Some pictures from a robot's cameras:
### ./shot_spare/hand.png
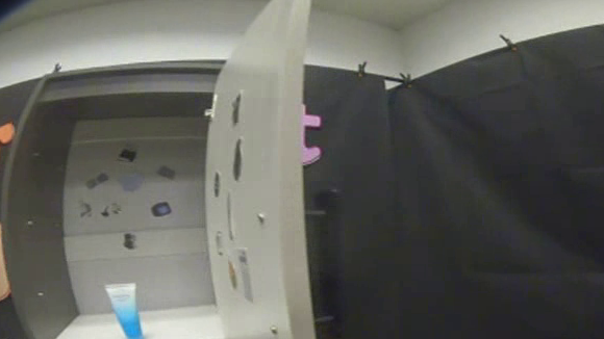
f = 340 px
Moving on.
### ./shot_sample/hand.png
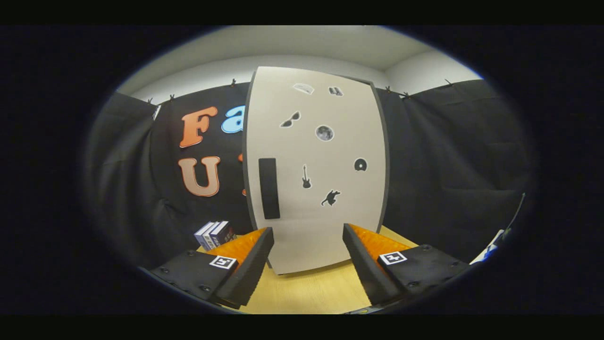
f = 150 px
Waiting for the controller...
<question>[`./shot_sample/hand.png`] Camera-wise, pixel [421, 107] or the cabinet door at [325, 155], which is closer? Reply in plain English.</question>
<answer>That would be the cabinet door at [325, 155].</answer>
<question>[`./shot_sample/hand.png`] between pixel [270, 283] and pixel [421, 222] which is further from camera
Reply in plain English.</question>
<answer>That would be pixel [421, 222].</answer>
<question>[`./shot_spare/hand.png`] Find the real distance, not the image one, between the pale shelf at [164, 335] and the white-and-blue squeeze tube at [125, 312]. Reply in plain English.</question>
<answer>About 4.6 inches.</answer>
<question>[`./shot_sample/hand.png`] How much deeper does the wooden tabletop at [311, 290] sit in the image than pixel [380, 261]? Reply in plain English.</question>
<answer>It's 11.6 inches deeper.</answer>
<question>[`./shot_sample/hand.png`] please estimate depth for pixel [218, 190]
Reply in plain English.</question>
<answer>That's 29.5 inches.</answer>
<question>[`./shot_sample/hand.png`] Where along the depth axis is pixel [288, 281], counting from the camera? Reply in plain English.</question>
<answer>Maybe 16.7 inches.</answer>
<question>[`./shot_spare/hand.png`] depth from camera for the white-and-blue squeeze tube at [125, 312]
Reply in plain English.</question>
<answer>The depth is 19.2 inches.</answer>
